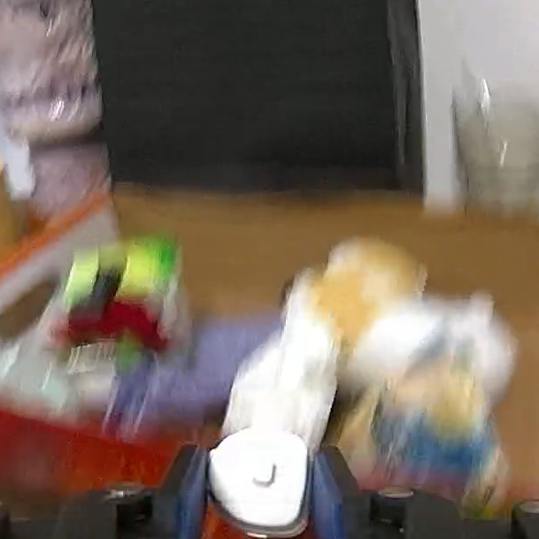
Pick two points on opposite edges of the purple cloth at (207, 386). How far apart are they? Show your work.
Physical size ≈ 3.5 cm
Opposite edges: (183, 351), (222, 409)
Size in the image = √((222 - 183)² + (409 - 351)²) = 70 px
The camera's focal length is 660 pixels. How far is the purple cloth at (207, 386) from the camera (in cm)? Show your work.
Distance from the camera = focal length × physical size / size in the image = 660 × 3.5 / 70 = 33.0 cm
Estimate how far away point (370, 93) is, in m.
0.442
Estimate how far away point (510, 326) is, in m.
0.399
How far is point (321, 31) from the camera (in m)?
0.436
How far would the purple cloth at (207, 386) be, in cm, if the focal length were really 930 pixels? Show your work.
Distance from the camera = focal length × physical size / size in the image = 930 × 3.5 / 70 = 46.5 cm
